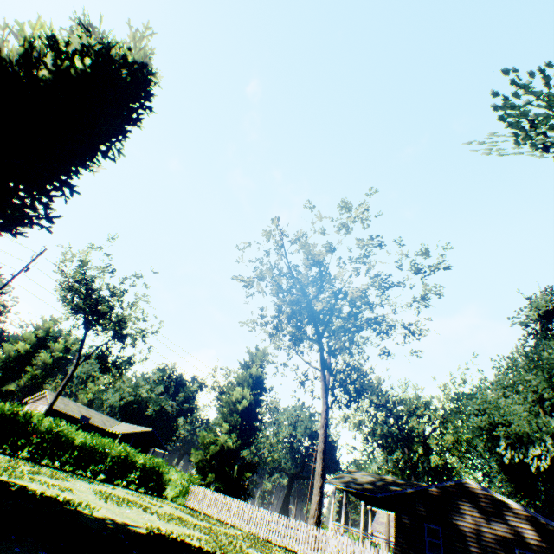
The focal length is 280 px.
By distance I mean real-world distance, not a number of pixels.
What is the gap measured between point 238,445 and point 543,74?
105 ft

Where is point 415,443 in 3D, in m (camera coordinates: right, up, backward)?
(18.81, -22.56, -37.50)

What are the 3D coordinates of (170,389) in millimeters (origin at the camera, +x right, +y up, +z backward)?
(-26845, -28598, -70125)

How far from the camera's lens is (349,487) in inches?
904

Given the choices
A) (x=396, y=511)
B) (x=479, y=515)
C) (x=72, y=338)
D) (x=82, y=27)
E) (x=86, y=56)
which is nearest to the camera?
(x=86, y=56)

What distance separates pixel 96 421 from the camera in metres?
47.3

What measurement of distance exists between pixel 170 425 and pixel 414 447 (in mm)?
52755

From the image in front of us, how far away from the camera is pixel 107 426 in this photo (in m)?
48.8

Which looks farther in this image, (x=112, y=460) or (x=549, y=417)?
(x=549, y=417)

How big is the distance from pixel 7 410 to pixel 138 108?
59.4 ft

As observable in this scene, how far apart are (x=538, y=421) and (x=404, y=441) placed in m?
20.2

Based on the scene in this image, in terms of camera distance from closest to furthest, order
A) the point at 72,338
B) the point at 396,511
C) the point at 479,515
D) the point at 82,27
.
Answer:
the point at 82,27 < the point at 479,515 < the point at 396,511 < the point at 72,338

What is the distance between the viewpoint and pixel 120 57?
15.0 metres

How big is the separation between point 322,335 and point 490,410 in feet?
57.1

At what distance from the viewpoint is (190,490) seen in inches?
802

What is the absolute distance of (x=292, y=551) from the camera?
14.8 metres

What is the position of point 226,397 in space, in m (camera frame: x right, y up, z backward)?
(-5.77, -13.75, -31.55)

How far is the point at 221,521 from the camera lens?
1841 centimetres

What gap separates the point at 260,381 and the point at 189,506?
43.5ft

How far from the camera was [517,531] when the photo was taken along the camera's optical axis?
17.5m

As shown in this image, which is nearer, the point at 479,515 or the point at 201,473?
the point at 479,515

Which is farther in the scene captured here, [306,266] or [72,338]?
[72,338]

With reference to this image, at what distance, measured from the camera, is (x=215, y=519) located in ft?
59.1
